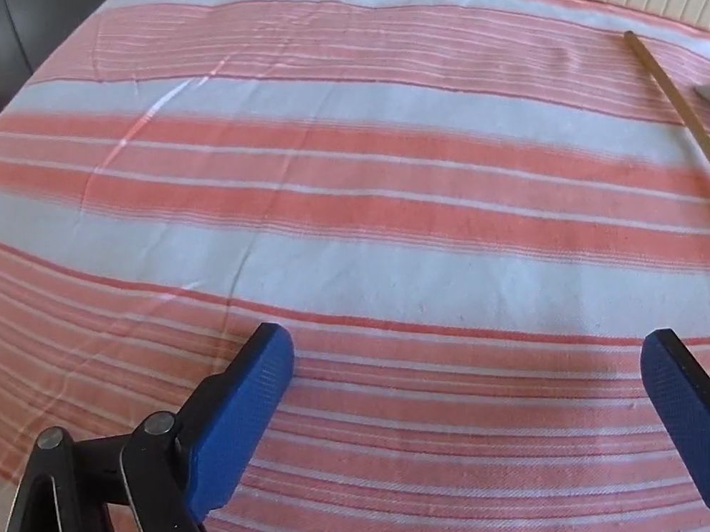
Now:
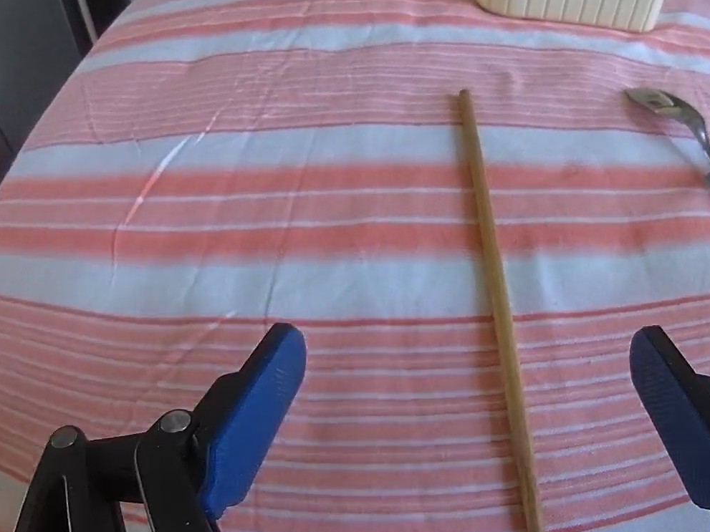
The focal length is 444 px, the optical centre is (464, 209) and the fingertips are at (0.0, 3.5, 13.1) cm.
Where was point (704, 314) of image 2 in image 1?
out of view
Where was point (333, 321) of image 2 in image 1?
[313, 314]
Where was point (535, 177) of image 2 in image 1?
[586, 166]
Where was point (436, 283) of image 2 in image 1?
[449, 282]
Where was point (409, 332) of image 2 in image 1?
[406, 341]
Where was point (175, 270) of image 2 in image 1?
[142, 225]
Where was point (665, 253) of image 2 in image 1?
out of view
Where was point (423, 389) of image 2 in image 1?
[416, 417]
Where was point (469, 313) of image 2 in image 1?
[486, 325]
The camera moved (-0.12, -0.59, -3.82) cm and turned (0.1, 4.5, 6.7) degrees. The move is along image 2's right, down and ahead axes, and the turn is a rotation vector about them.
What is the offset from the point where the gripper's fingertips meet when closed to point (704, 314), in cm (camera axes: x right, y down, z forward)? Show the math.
In image 1: out of view, so can't triangulate
Depth by eye ≈ 16.8 cm
Right of the camera ≈ 10.4 cm
Down from the camera ≈ 4.6 cm
From the fingertips = (right, down, depth) - fingertips = (10.4, 4.6, 16.8) - (0.0, 3.5, 13.1) = (10.4, 1.1, 3.7) cm
Would closing now pinch that exact spot? no
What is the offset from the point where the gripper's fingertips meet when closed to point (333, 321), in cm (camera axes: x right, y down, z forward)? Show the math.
In image 1: (313, 314)
Lens distortion: small
Without the rotation = (313, 314) rotated by (-0.1, -4.5, -6.7) degrees = (287, 337)
Parallax in x = 287 - 333 = -46 px
Pixels from centre = 287 - 464 = -177 px
Depth = (focal length * move right - pixels from centre * move ahead) / parallax = (444 * (-0.12) - (-177) * (-3.82)) / (-46) = (-53.28 - 676.14) / (-46) = -729.42 / (-46) = 15.9 cm
Right of the camera ≈ -4.9 cm
Down from the camera ≈ 4.2 cm
From the fingertips = (right, down, depth) - fingertips = (-4.9, 4.2, 15.9) - (0.0, 3.5, 13.1) = (-4.9, 0.7, 2.8) cm
Would closing now pinch that exact spot? no
